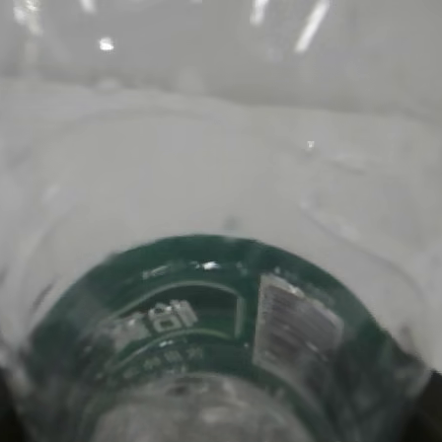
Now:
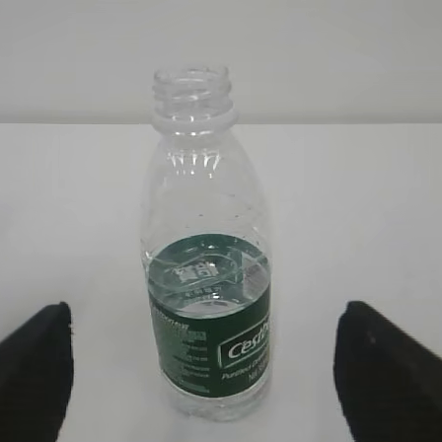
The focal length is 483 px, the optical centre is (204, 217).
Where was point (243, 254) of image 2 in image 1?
moved
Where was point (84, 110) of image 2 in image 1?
[1, 51]
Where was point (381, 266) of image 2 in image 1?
out of view
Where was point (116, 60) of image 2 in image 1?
out of view
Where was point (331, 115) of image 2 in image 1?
[380, 100]
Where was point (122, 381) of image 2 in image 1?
out of view
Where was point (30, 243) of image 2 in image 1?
out of view
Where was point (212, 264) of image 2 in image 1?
moved
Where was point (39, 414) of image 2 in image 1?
on the gripper
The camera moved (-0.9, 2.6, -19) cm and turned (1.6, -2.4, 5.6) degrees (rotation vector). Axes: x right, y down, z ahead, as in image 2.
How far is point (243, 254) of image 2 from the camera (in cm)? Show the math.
Same point in image 1: it moved, so can't triangulate
Estimated depth ~ 20.7 cm
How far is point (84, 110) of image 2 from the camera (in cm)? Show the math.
Same point in image 1: (1, 51)
Lens distortion: small
Corrected for the turn = (1, 51) rotated by (-1.6, 2.4, -5.6) degrees = (12, 88)
Parallax in x = 12 - 84 = -72 px
Pixels from centre = 12 - 204 = -192 px
Depth = (focal length * move right - pixels from centre * move ahead) / parallax = (483 * (-0.9) - (-192) * (-19)) / (-72) = (-434.7 - 3648) / (-72) = -4082.7 / (-72) = 56.7 cm
